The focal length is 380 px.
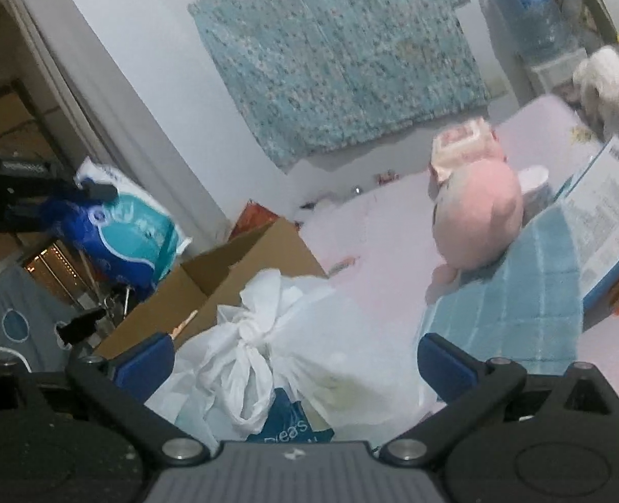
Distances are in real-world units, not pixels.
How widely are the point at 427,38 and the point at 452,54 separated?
127 millimetres

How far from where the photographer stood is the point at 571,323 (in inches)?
7.85

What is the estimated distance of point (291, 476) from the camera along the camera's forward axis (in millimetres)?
52

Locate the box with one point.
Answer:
(248, 263)

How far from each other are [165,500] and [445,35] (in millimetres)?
1751

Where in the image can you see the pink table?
(381, 237)

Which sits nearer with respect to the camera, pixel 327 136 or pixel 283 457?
pixel 283 457

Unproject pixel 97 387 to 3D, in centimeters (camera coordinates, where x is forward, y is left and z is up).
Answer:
(7.2, 4.7, -3.0)

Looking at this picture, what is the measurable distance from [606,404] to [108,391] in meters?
0.116

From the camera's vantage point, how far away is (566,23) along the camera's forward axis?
1.037 m

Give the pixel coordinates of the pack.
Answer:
[125,237]

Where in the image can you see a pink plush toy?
(478, 206)

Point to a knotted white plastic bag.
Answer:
(283, 339)

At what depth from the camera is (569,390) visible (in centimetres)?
7.1

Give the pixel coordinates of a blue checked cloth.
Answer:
(524, 304)

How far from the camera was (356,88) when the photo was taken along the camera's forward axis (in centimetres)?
163.9

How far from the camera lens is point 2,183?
23.4 centimetres

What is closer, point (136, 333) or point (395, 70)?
point (136, 333)

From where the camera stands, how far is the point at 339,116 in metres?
1.731

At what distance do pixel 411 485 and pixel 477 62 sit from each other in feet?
5.694

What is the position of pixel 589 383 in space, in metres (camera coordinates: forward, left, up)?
(0.074, -0.072, -0.033)

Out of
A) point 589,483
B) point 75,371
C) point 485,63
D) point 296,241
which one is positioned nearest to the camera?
point 589,483

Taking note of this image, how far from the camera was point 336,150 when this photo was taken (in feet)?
6.014
